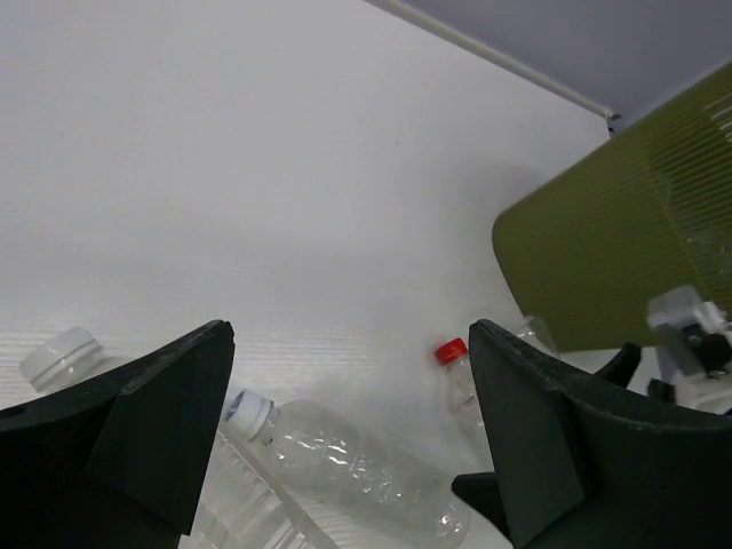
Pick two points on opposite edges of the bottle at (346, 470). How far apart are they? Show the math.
Actual span ≈ 6.7 cm
Edge pixels: (328, 504), (368, 432)
Apparent span = √((368 − 328)² + (504 − 432)²) = 82 px
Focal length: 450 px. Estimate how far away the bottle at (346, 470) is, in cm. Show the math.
Distance = focal length × actual span / apparent span = 450 × 6.7 / 82 = 36.8 cm
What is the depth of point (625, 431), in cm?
6.0
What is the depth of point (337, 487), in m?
0.368
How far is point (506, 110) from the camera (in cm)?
64.7
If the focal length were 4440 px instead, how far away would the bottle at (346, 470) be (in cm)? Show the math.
Distance = focal length × actual span / apparent span = 4440 × 6.7 / 82 = 362.8 cm
